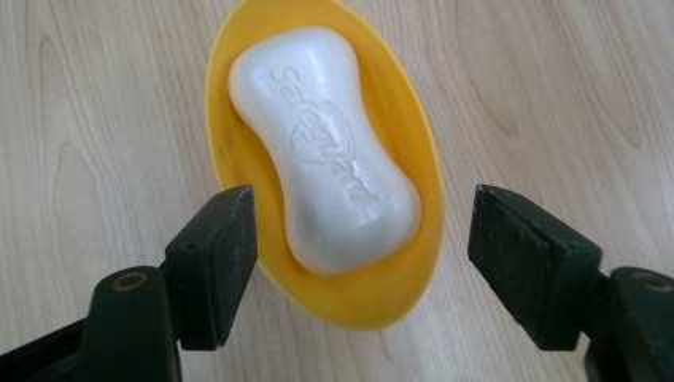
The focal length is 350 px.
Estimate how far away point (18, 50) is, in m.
0.182
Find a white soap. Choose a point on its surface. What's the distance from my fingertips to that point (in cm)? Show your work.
Where the fingertips would meet: pixel (363, 210), depth ≈ 11.2 cm
White soap: pixel (350, 193), depth ≈ 11.6 cm
Ahead = object depth − fingertip depth = 11.6 − 11.2 = 0.4 cm
Right of the fingertips ≈ -0.4 cm
Down from the fingertips ≈ -0.6 cm
Distance = √(ahead² + right² + down²) = √(0.4² + (-0.4)² + (-0.6)²) = 0.8 cm
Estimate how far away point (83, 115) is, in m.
0.177
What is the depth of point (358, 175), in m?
0.117
